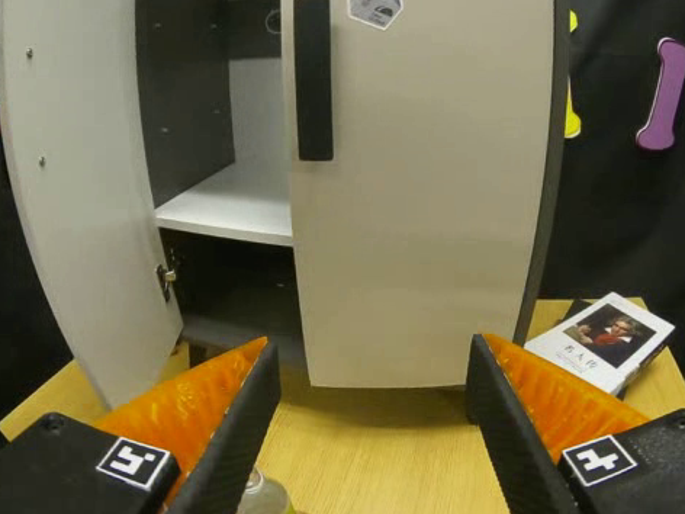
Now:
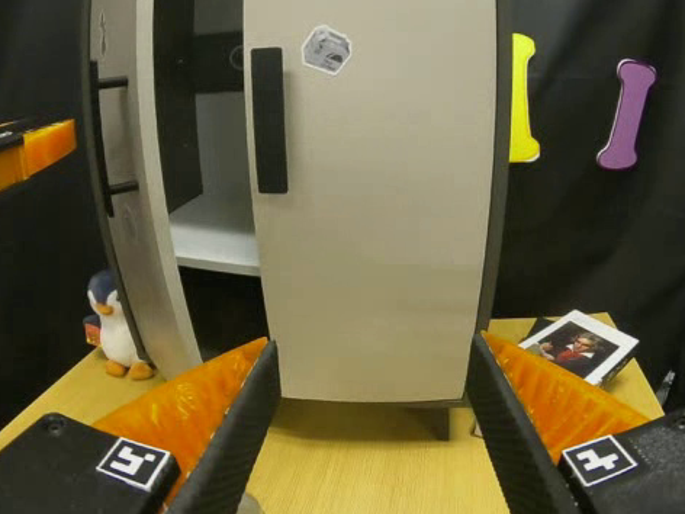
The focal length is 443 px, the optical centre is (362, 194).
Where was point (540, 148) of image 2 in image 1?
[581, 125]
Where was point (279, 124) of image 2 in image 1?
[325, 80]
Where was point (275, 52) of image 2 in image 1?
[321, 2]
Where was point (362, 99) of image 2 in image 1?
[412, 57]
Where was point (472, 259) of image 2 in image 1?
[523, 232]
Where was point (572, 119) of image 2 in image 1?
[611, 98]
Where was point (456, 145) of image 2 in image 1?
[511, 110]
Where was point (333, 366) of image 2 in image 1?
[364, 348]
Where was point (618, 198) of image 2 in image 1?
[654, 182]
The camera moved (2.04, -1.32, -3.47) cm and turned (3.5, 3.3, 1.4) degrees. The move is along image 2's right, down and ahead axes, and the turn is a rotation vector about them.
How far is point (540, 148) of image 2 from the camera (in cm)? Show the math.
Same point in image 1: (581, 125)
Lens distortion: too large to triangulate
Depth ≈ 95.4 cm
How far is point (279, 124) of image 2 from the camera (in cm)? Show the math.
Same point in image 1: (325, 80)
Lens distortion: too large to triangulate
Depth ≈ 41.3 cm
